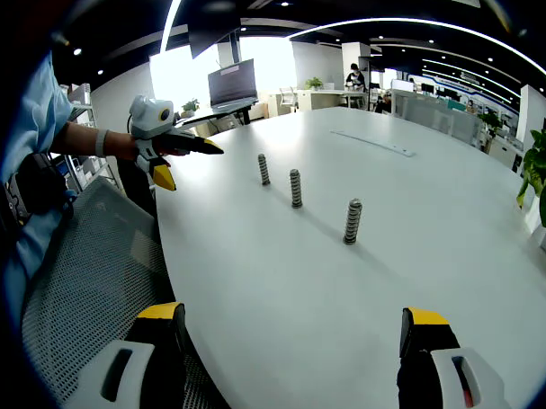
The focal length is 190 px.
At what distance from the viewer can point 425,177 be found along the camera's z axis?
30.9cm

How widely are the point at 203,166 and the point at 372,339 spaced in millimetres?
521

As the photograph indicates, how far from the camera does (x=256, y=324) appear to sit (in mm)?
151

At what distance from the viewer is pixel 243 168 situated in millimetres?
437

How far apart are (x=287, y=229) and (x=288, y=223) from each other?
0.013 m

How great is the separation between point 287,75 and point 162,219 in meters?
4.569

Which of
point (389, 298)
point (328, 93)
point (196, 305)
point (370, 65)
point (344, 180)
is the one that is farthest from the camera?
point (328, 93)

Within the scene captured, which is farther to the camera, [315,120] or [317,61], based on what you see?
[317,61]

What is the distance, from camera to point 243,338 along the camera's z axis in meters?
0.140

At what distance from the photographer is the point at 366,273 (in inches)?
6.87

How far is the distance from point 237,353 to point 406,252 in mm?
214

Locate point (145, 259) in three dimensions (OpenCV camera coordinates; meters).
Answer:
(-0.209, 0.084, 0.250)

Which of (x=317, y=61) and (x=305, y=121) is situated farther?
(x=317, y=61)

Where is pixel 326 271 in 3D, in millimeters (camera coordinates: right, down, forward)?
(57, 71, 187)

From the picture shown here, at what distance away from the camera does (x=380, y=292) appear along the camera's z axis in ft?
0.500

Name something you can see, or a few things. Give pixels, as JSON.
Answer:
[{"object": "grey mesh seat", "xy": [91, 287]}]

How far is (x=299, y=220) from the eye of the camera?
0.854ft

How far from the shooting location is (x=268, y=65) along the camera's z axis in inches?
135.19
